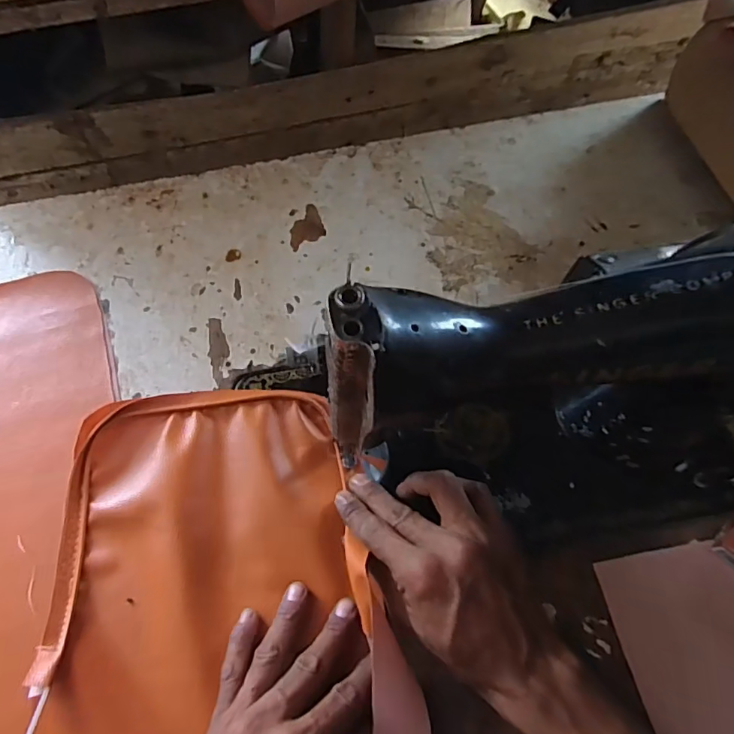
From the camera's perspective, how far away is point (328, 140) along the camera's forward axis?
2.215 feet

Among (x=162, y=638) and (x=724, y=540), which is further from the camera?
(x=724, y=540)

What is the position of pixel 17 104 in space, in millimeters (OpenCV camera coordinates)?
(-435, -324, 594)

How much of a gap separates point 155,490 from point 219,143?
45.7cm

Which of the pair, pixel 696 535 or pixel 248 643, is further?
pixel 696 535

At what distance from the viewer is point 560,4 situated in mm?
960

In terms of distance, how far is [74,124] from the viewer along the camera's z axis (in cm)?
55.3

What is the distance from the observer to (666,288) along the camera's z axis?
27.1 centimetres

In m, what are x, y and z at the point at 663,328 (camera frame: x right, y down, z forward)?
(0.141, -0.018, 0.271)

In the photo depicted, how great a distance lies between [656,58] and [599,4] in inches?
11.16

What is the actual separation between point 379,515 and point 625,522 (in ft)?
0.597

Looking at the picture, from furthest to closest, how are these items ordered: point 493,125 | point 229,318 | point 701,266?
point 493,125, point 229,318, point 701,266

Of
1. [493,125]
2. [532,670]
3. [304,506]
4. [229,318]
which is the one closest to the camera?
[532,670]

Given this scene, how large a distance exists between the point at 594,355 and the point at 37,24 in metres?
0.571

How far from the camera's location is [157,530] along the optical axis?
36.2 centimetres

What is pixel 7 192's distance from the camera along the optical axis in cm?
59.2

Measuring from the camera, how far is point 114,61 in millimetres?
559

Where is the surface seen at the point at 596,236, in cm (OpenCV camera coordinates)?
(20.8, -12.0, 51.6)

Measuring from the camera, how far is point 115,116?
0.568m

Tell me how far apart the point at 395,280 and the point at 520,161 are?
20.0cm

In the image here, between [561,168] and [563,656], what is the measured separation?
17.84 inches

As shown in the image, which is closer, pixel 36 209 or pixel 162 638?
pixel 162 638

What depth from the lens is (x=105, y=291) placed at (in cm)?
46.4
